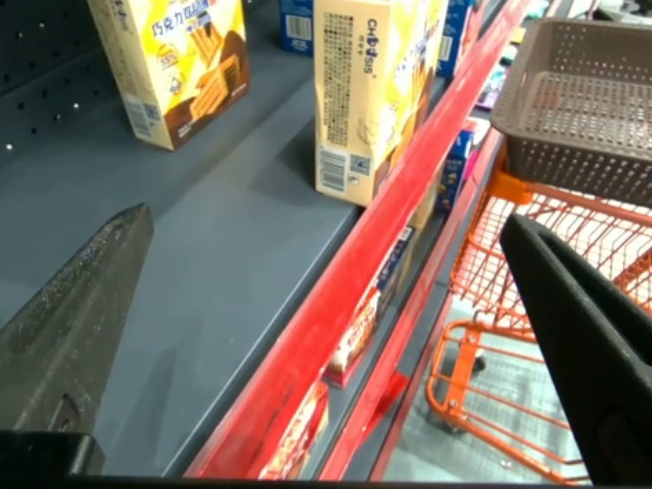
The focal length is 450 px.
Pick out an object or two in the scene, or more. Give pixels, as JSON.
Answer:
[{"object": "grey shelf board", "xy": [195, 272]}]

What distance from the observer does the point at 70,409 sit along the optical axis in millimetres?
79

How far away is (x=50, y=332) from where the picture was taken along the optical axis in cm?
7.9

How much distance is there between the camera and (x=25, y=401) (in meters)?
0.066

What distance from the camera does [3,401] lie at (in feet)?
0.215

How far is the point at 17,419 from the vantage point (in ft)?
0.210

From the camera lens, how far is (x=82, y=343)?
83 millimetres
